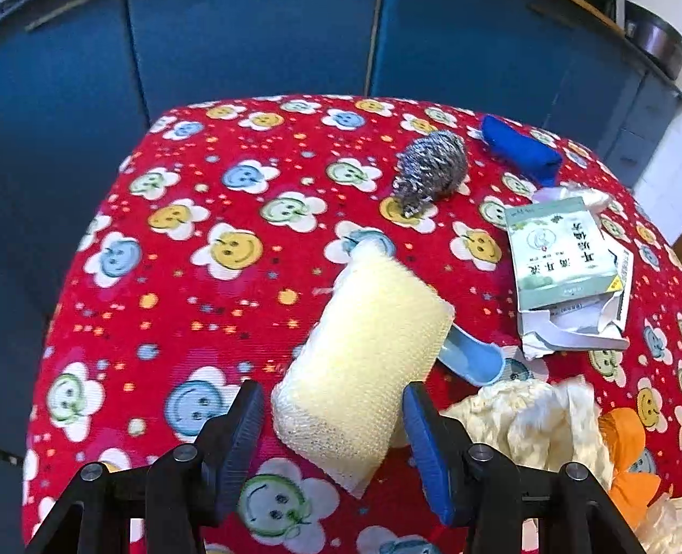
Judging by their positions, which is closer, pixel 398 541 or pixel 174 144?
pixel 398 541

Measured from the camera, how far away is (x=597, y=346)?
117mm

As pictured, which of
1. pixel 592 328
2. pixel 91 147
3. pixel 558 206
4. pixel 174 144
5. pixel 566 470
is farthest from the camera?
pixel 91 147

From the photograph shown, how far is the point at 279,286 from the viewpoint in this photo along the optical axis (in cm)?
16.5

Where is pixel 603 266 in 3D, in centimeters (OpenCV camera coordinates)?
(12.9, -0.8, 12.7)

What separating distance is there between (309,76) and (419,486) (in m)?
0.558

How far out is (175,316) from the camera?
0.149 metres

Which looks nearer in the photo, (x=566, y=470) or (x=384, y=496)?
(x=566, y=470)

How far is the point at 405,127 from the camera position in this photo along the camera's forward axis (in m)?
0.286

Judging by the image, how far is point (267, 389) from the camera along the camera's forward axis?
0.435ft

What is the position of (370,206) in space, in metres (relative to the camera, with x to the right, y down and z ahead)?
(0.019, -0.045, 0.209)

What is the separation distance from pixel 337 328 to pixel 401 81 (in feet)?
1.825

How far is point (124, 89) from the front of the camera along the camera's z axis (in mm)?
381

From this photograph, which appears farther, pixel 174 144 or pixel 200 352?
pixel 174 144

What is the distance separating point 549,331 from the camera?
0.438 ft

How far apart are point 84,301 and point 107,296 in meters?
0.017

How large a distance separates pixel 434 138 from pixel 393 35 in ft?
1.275

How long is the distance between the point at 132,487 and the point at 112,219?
18.9 centimetres

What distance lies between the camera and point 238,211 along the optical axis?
19.7 centimetres

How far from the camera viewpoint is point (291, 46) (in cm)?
42.6

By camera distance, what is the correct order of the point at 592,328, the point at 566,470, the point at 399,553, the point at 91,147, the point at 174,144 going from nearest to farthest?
the point at 566,470 → the point at 399,553 → the point at 592,328 → the point at 174,144 → the point at 91,147

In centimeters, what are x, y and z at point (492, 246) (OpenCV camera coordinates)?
(9.6, -2.1, 19.7)

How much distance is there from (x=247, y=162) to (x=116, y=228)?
0.106 metres
